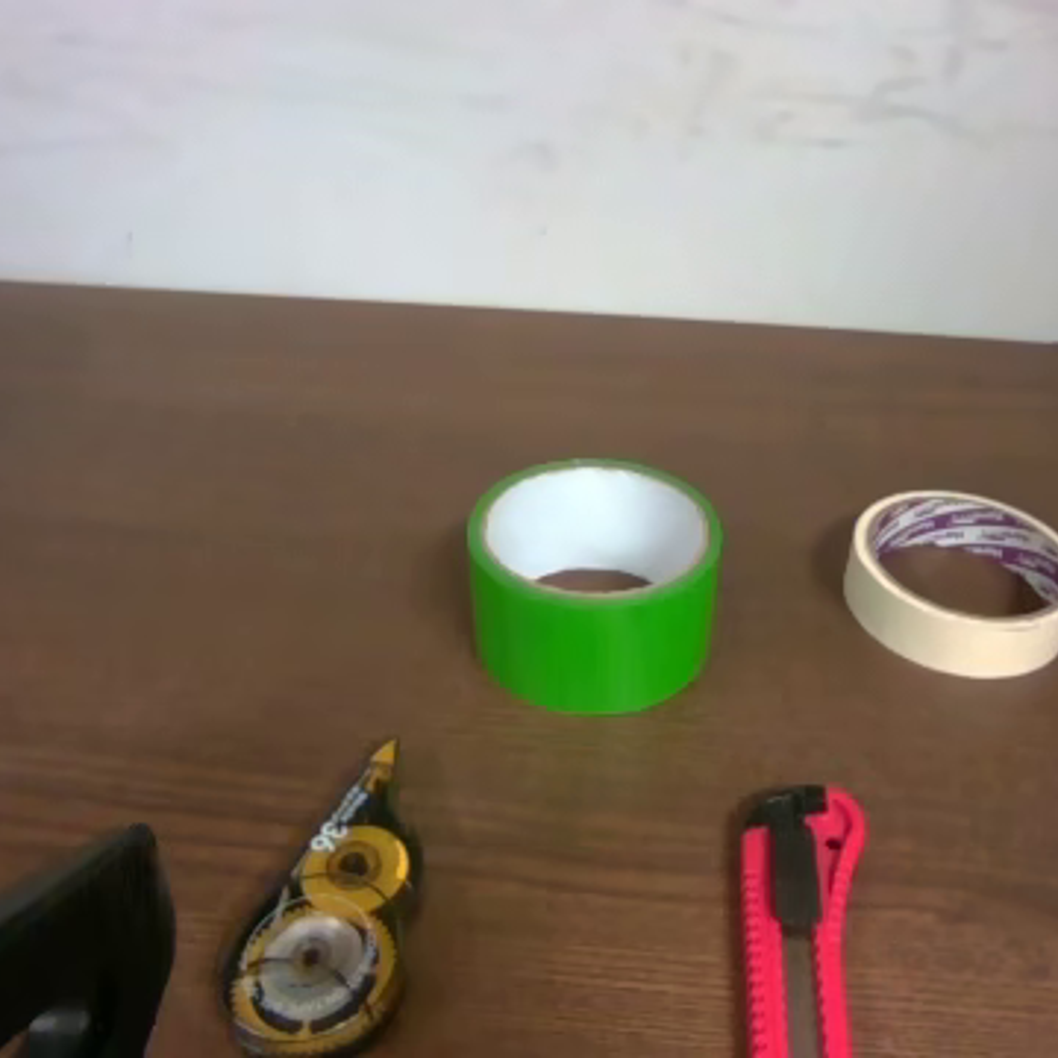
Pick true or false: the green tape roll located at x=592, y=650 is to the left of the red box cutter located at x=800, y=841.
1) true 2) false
1)
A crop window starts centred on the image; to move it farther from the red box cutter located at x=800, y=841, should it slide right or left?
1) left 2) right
1)
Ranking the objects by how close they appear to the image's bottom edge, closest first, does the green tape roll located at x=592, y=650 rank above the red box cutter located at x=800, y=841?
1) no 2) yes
1)
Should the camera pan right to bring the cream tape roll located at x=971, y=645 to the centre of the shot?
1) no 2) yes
2)
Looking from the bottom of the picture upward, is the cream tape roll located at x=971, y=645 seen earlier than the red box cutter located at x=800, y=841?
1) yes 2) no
2)
